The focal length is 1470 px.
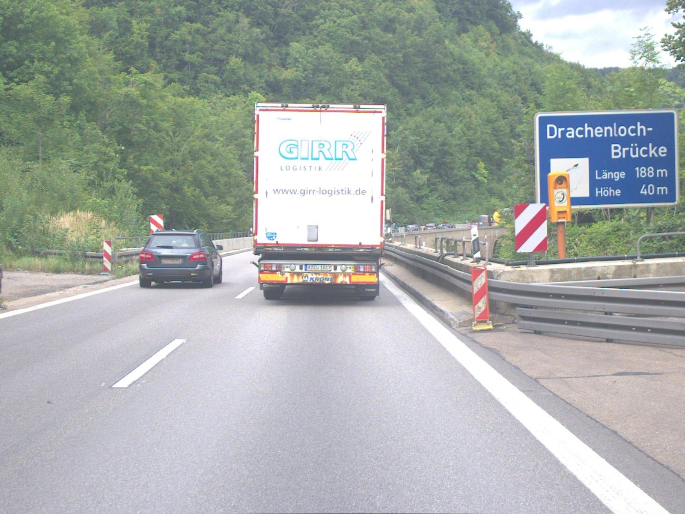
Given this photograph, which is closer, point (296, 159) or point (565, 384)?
point (565, 384)

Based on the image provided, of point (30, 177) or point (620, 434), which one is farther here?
point (30, 177)

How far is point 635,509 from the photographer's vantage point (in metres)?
7.96

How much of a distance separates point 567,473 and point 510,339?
11.0 metres

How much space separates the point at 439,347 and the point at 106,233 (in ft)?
109

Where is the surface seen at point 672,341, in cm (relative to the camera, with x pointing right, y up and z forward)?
(405, -103, 1797)

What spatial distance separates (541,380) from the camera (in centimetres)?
1487

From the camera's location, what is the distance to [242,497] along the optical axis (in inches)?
325

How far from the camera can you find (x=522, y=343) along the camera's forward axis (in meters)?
19.5

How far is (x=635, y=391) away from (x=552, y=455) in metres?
4.04

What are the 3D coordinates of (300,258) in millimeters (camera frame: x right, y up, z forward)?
(-799, -23, 27881)

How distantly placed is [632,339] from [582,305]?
1.00m

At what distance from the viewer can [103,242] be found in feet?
163

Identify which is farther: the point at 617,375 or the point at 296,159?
the point at 296,159

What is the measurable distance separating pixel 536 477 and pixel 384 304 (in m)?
19.5

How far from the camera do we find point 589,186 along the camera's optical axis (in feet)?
100

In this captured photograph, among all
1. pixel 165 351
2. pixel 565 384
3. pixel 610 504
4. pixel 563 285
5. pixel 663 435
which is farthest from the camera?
pixel 563 285

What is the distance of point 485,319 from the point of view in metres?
22.7

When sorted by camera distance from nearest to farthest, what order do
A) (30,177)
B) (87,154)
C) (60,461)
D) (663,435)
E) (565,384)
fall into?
1. (60,461)
2. (663,435)
3. (565,384)
4. (30,177)
5. (87,154)

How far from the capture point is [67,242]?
53.4 meters

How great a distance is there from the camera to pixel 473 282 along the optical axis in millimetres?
27232

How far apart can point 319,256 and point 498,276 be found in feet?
30.3

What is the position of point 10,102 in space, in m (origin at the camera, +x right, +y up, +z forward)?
(-17.51, 8.12, 77.56)
